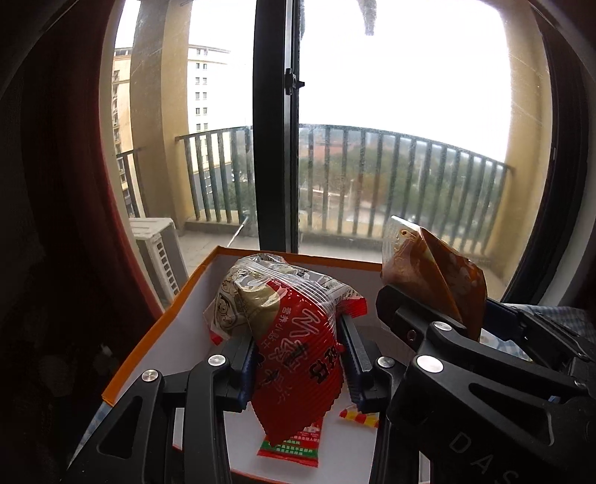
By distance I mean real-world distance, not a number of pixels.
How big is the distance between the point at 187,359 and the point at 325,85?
0.55 metres

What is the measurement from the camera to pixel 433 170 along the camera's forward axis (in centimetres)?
44.6

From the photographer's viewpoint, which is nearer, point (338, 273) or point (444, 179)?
point (338, 273)

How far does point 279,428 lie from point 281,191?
451 millimetres

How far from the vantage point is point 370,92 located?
381 mm

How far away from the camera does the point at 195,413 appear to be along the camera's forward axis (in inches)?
1.97

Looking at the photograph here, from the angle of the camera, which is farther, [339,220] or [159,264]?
[159,264]

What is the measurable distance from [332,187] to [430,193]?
24.5 centimetres

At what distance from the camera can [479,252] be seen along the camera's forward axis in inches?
20.46

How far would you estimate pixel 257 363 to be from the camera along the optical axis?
89 mm

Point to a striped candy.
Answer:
(359, 417)

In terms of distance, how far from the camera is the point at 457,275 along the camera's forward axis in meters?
0.10

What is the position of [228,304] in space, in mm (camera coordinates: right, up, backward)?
(-37, -23, -111)

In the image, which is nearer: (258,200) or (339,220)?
(258,200)

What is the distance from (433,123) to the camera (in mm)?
383

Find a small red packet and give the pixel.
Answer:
(294,446)

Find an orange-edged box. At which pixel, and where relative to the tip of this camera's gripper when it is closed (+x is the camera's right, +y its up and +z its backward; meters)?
(157,328), offset (-0.130, -0.027, -0.041)

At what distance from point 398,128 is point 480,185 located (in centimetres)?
25.9

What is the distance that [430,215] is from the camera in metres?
0.51

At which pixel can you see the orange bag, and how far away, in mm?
(432,283), 94 mm

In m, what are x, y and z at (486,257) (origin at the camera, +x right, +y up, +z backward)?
(0.552, 0.008, -0.518)
